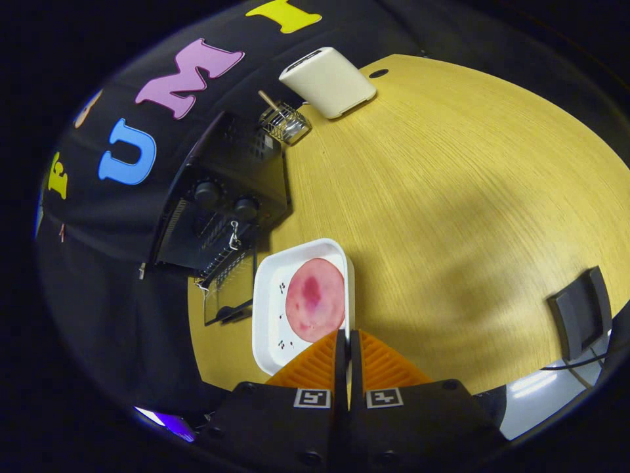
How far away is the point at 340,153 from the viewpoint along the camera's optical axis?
33.2cm

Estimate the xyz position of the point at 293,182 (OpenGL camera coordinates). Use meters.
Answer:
(-0.045, 0.117, -0.400)

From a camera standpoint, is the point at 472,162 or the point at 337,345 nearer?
the point at 337,345

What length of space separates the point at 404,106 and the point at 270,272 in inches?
13.82

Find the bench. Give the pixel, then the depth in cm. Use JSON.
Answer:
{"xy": [451, 217], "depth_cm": 18.3}

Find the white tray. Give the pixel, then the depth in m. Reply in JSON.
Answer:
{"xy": [268, 308], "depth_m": 0.240}

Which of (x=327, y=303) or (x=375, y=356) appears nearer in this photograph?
(x=375, y=356)

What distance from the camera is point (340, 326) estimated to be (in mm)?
157

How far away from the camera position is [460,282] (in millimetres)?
161

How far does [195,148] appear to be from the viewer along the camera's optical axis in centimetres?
25.1

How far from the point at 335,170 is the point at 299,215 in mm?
101

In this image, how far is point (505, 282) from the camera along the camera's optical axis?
12.9cm

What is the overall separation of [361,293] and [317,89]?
0.39m

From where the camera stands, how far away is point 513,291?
121mm

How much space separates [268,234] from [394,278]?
26.6cm

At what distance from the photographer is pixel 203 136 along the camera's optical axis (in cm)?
27.9

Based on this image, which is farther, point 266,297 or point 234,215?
point 234,215

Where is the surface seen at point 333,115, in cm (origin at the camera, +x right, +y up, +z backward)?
(2.4, 27.3, -36.2)

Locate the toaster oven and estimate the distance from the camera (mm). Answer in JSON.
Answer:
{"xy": [222, 197], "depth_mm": 288}

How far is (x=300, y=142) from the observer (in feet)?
1.45
